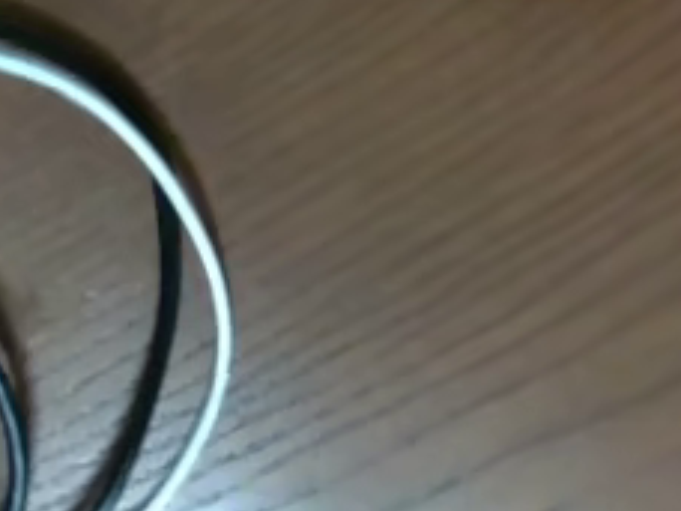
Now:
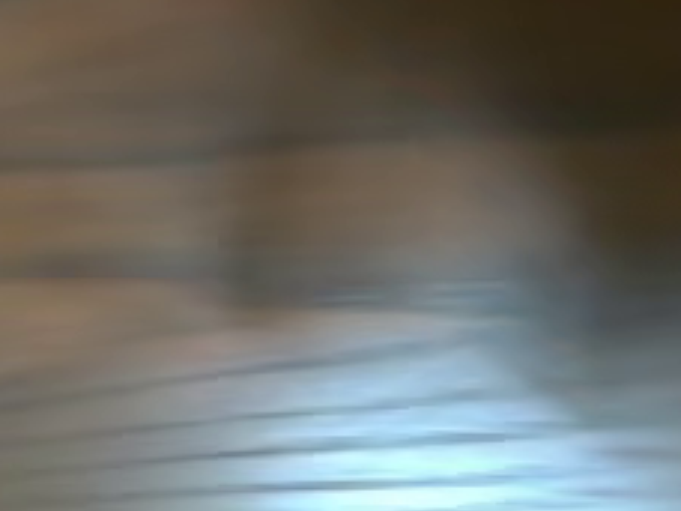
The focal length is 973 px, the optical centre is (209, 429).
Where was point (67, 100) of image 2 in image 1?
out of view
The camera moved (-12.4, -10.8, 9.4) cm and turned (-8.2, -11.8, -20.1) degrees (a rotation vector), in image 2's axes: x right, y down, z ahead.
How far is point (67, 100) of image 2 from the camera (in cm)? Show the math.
Same point in image 1: out of view, so can't triangulate
Depth by eye ≈ 12.2 cm
